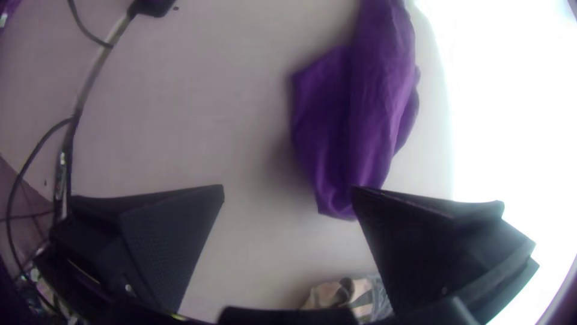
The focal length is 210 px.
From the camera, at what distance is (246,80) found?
8.39 inches

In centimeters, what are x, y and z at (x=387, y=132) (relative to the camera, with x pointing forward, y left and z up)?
(19.9, -10.3, 0.6)

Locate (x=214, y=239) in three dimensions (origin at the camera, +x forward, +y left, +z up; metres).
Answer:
(0.170, 0.071, -0.097)

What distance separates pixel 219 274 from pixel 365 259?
203mm

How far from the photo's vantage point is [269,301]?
17.9 centimetres

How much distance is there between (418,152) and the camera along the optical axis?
0.349 m

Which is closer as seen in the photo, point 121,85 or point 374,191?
point 374,191

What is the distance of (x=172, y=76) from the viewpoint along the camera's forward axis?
176 mm

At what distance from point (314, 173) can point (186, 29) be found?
0.207 meters

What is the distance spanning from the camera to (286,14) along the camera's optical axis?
25.6cm

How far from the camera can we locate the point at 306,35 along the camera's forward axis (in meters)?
0.265

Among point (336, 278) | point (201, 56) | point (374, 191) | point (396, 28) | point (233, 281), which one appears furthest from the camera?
point (396, 28)

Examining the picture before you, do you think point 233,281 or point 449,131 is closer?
point 233,281

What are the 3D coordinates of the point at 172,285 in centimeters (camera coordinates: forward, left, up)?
(5.3, 4.4, -5.5)

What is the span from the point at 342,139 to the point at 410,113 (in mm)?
181

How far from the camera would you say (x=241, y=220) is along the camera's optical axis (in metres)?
0.186

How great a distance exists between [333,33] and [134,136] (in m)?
0.303

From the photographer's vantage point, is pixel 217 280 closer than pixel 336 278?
Yes

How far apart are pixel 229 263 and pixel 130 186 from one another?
0.393 ft

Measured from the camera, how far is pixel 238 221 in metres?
0.185

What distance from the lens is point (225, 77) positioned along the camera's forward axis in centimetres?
20.3

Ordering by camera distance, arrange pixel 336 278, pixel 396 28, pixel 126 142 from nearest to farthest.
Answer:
pixel 126 142 → pixel 336 278 → pixel 396 28

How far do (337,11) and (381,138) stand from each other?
0.839 ft
